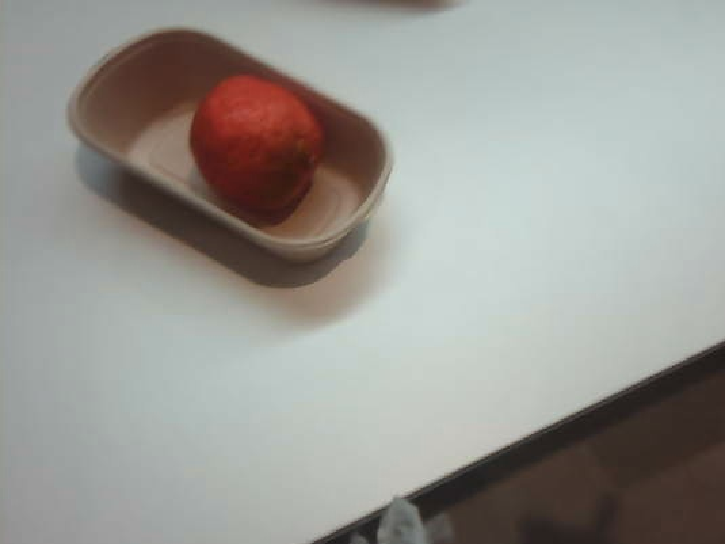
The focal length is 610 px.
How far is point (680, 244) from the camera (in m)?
0.433
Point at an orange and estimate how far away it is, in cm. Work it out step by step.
Position in the image: (255, 134)
Edges: (227, 198), (283, 87)
Size in the image = sqrt((283 - 227)^2 + (198 - 87)^2) = 124 px
Real size ≈ 7.2 cm
Distance = focal length * real size / size in the image = 610 * 7.2 / 124 = 35.4 cm
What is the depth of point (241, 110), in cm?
34.4
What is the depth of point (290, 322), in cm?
37.2
